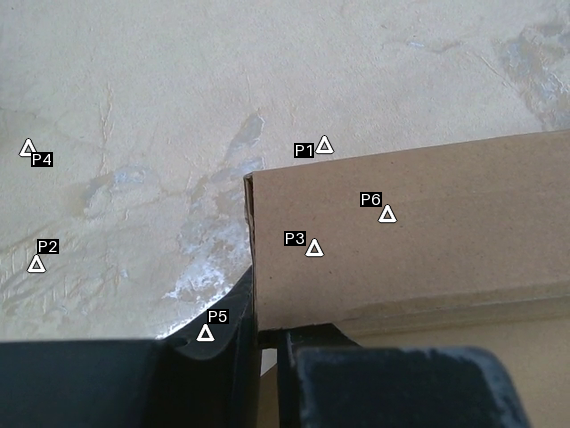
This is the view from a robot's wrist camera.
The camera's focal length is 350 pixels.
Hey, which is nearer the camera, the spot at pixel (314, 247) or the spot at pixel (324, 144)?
the spot at pixel (314, 247)
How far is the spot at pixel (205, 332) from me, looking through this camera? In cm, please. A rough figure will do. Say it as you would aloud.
eight centimetres
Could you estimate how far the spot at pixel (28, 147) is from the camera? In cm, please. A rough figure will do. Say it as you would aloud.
twenty-two centimetres
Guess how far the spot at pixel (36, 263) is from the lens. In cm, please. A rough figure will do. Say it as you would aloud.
twenty centimetres
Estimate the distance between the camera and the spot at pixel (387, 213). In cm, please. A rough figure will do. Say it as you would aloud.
nine centimetres
